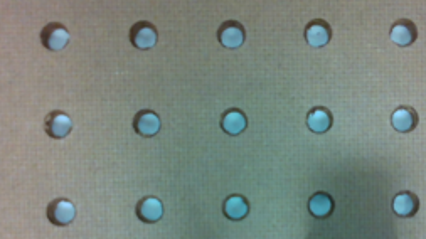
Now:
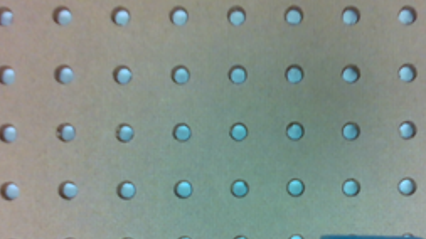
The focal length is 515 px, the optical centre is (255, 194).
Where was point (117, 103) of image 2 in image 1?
[46, 79]
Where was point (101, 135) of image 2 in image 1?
[23, 128]
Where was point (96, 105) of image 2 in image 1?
[15, 82]
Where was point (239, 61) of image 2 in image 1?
[234, 13]
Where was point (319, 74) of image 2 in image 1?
[355, 33]
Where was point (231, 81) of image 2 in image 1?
[221, 44]
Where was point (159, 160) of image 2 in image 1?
[112, 166]
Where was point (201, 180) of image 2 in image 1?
[177, 196]
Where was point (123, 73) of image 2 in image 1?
[57, 33]
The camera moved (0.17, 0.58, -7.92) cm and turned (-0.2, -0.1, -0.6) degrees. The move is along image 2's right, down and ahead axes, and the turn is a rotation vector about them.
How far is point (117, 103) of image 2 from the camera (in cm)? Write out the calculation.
Match in image 1: (46, 79)
Lens distortion: small
Without the rotation = (46, 79) rotated by (0.2, 0.1, 0.6) degrees = (48, 75)
Shift in x = 48 - 117 = -69 px
Pixels from centre = 48 - 255 = -207 px
Depth = (focal length * move right - pixels from centre * move ahead) / shift = (515 * 0.17 - (-207) * (-7.92)) / (-69) = (87.55 - 1639.44) / (-69) = -1551.89 / (-69) = 22.5 cm
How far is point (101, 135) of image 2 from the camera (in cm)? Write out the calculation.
Match in image 1: (23, 128)
Lens distortion: small
Without the rotation = (23, 128) rotated by (0.2, 0.1, 0.6) degrees = (25, 124)
Shift in x = 25 - 101 = -76 px
Pixels from centre = 25 - 255 = -230 px
Depth = (focal length * move right - pixels from centre * move ahead) / shift = (515 * 0.17 - (-230) * (-7.92)) / (-76) = (87.55 - 1821.6) / (-76) = -1734.05 / (-76) = 22.8 cm
